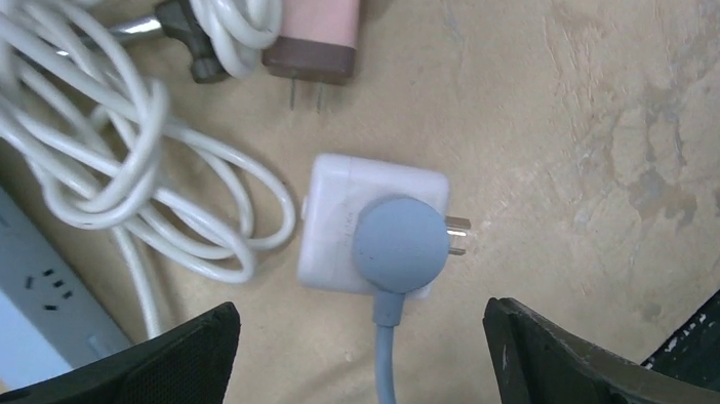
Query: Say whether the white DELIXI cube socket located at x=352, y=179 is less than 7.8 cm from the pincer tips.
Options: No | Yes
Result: Yes
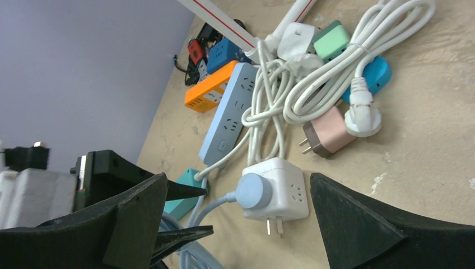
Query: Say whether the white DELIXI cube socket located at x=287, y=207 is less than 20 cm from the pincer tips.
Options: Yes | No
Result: Yes
